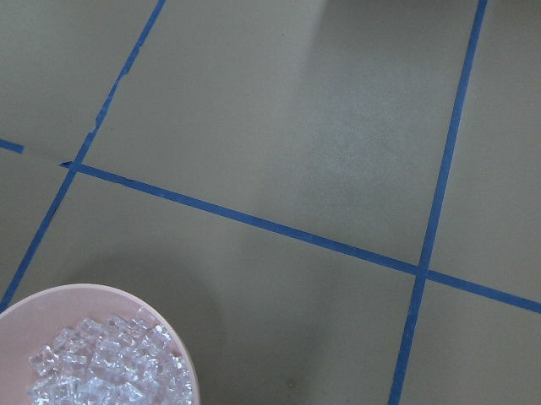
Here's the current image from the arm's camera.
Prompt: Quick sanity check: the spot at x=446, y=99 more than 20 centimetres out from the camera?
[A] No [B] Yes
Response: [B] Yes

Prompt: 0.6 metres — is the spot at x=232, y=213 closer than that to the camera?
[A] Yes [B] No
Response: [A] Yes

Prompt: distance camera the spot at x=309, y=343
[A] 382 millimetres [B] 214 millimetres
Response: [A] 382 millimetres

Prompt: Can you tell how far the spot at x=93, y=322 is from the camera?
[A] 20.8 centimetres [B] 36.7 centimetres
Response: [B] 36.7 centimetres

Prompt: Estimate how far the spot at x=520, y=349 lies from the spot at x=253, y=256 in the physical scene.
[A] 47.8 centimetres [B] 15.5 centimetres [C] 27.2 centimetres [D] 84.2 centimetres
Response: [C] 27.2 centimetres

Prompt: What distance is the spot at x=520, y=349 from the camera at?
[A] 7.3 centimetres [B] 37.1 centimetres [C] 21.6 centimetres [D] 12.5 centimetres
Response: [B] 37.1 centimetres

